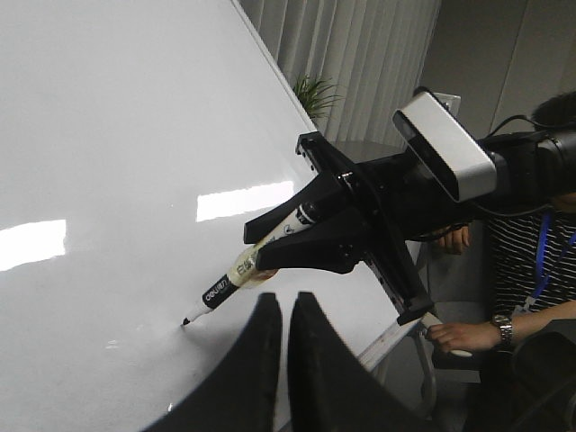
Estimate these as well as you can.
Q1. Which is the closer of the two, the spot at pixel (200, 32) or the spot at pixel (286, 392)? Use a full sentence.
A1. In this photo, of the spot at pixel (200, 32) and the spot at pixel (286, 392), the one closer to the camera is the spot at pixel (286, 392).

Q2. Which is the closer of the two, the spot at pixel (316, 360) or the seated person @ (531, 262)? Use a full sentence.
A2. In this photo, of the spot at pixel (316, 360) and the seated person @ (531, 262), the one closer to the camera is the spot at pixel (316, 360).

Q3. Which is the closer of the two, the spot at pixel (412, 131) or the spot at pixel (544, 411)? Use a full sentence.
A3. In this photo, of the spot at pixel (412, 131) and the spot at pixel (544, 411), the one closer to the camera is the spot at pixel (412, 131).

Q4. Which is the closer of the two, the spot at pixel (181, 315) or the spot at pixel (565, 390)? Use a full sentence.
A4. In this photo, of the spot at pixel (181, 315) and the spot at pixel (565, 390), the one closer to the camera is the spot at pixel (181, 315).

